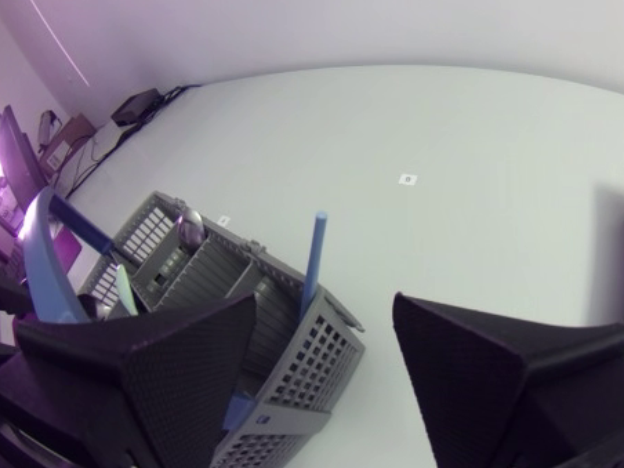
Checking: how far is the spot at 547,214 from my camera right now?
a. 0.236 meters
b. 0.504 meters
a
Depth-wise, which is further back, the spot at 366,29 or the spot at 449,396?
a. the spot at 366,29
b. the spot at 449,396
a
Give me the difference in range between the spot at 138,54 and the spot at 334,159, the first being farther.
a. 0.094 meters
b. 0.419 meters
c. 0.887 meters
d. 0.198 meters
b
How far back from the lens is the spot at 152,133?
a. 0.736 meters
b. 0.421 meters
a
